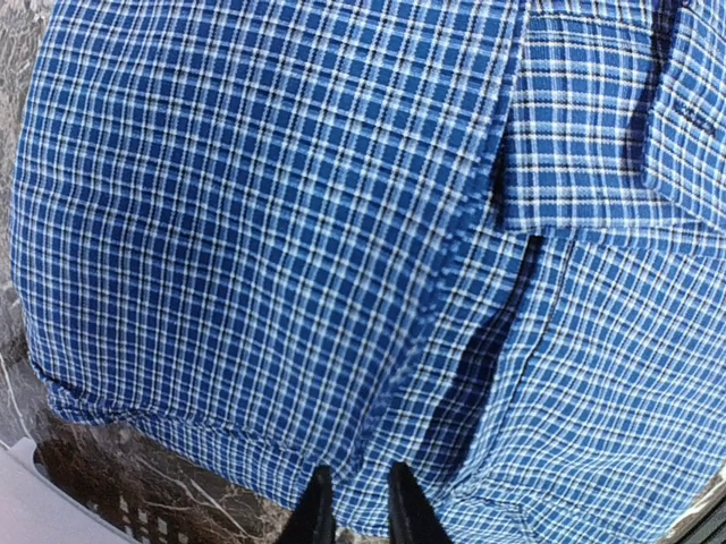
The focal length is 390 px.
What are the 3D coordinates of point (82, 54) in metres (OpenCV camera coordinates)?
(-0.081, -0.065, 0.084)

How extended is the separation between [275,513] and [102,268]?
0.132m

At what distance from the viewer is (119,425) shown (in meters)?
0.157

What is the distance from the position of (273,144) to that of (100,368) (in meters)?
0.099

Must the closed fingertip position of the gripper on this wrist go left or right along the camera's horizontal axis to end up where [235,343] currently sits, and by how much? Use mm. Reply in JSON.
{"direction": "left", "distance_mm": 38}

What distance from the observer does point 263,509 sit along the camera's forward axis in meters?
0.156

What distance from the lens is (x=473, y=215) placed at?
0.090 metres

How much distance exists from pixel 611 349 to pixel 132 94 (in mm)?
163

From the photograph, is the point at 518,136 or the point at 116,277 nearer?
the point at 518,136

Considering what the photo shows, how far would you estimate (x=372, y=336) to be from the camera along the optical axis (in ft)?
0.336

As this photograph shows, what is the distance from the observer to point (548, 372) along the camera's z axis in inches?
3.98

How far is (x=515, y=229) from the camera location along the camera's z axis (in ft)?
0.286

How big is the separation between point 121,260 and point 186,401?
0.052 meters

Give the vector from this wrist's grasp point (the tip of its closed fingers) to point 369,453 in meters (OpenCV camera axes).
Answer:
(0.003, 0.007, 0.029)

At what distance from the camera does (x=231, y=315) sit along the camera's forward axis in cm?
11.0

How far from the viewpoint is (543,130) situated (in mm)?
78

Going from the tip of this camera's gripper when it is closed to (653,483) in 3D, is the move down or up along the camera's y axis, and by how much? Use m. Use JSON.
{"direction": "down", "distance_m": 0.029}

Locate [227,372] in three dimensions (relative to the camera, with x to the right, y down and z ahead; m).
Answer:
(-0.040, 0.031, 0.116)

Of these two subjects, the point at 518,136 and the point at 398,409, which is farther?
the point at 398,409

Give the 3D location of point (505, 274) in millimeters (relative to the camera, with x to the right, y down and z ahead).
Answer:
(40, 0, 97)

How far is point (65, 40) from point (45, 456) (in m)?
0.267

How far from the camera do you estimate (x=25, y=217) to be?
96 mm

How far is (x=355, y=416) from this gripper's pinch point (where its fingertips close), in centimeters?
2.1

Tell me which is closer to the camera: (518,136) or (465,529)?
(518,136)

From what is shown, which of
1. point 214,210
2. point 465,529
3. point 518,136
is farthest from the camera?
point 465,529

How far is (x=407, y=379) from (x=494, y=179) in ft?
0.206

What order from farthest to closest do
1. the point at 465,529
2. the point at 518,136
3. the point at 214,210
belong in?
the point at 465,529 → the point at 214,210 → the point at 518,136
